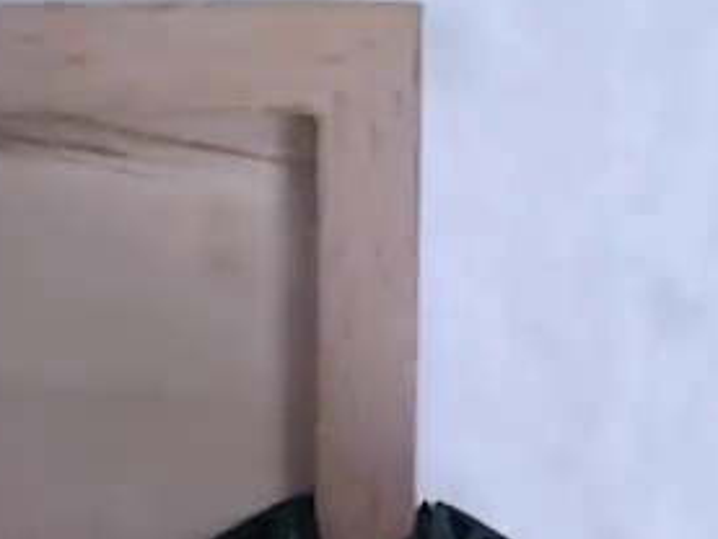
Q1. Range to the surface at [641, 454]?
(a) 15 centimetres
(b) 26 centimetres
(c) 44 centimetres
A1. a

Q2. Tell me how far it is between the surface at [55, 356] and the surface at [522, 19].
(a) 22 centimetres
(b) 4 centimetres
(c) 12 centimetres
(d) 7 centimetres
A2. d

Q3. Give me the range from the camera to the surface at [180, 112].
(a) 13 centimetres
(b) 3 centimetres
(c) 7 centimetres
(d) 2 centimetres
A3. a

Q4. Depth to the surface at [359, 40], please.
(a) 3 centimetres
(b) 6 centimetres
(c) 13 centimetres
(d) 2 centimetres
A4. c

